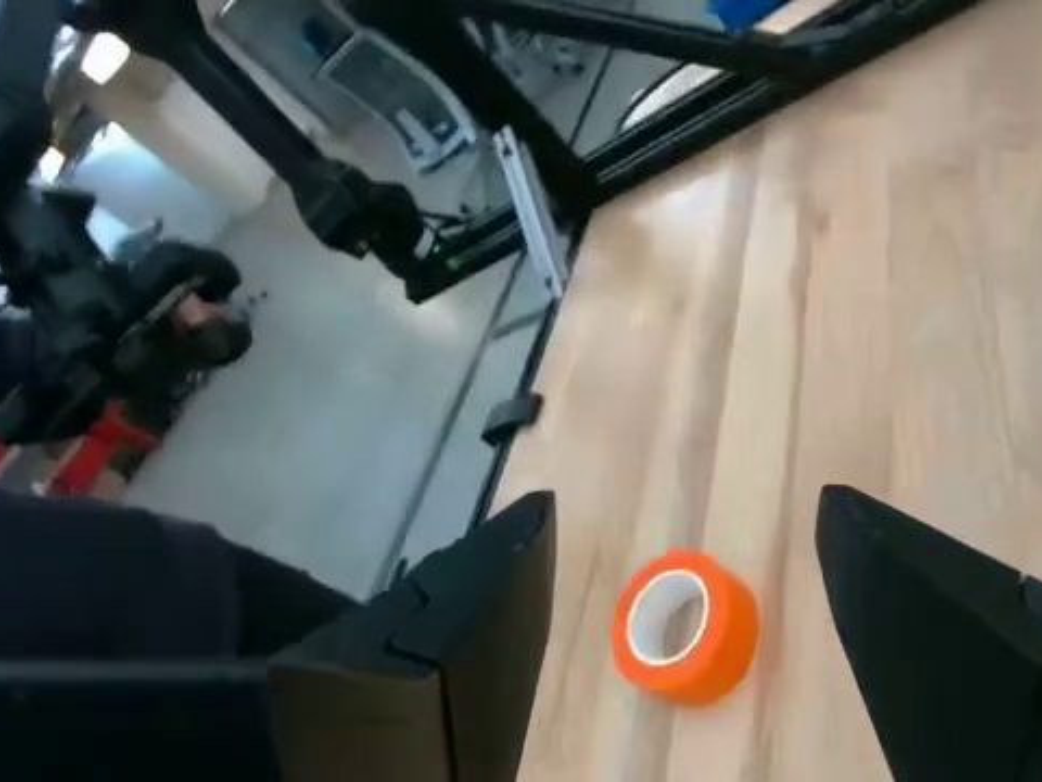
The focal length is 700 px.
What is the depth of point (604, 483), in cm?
41.8
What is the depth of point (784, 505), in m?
0.324
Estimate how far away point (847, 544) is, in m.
0.093
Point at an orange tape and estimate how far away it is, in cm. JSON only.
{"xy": [689, 674], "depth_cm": 27.7}
